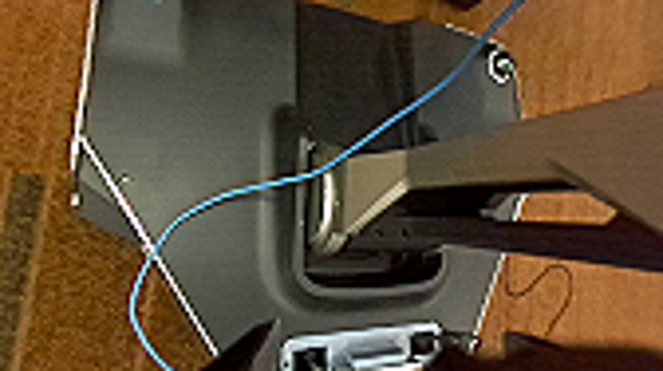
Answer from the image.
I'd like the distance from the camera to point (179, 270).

14.3 inches.

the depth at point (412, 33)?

21.7 inches.

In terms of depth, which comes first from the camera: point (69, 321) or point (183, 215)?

Point (183, 215).

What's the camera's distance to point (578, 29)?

45.2 inches.

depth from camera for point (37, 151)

23.2 inches.

